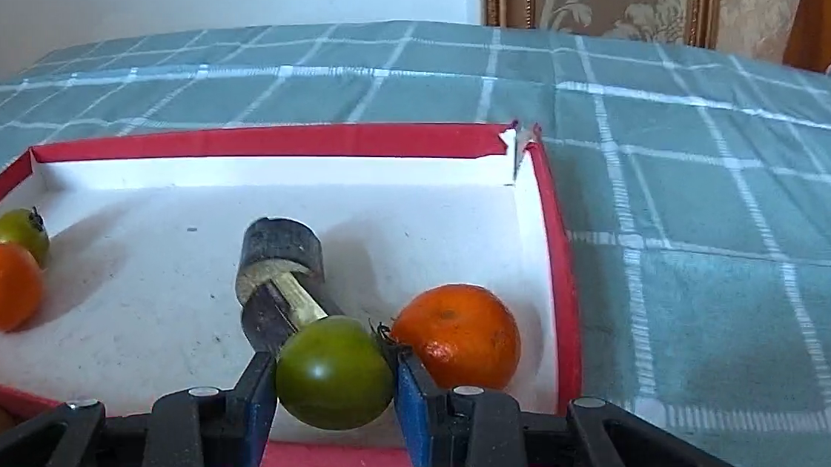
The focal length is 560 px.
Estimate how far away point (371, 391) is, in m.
0.128
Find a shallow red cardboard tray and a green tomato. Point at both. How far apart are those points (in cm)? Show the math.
Shallow red cardboard tray: pixel (235, 156), depth ≈ 31.3 cm
Green tomato: pixel (333, 380), depth ≈ 12.6 cm
Difference across the image ≈ 9.6 cm
Depth difference = 31.3 − 12.6 = 18.7 cm
Distance = √(difference across the image² + depth difference²) = √(9.6² + 18.7²) = 21.0 cm
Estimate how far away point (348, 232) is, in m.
0.271
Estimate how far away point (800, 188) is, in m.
0.266
